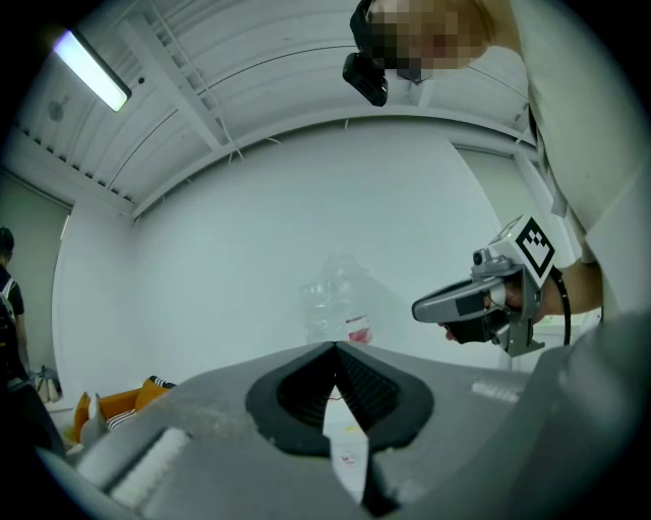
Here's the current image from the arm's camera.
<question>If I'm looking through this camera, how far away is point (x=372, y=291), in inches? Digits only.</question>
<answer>30.7</answer>
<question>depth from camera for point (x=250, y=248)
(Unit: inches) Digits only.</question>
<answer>37.6</answer>
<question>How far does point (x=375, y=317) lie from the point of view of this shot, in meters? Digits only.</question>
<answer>0.750</answer>
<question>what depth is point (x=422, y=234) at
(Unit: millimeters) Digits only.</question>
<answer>796</answer>
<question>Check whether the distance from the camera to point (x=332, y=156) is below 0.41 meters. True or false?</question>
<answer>false</answer>
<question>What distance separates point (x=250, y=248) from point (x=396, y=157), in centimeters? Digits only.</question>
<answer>119.4</answer>
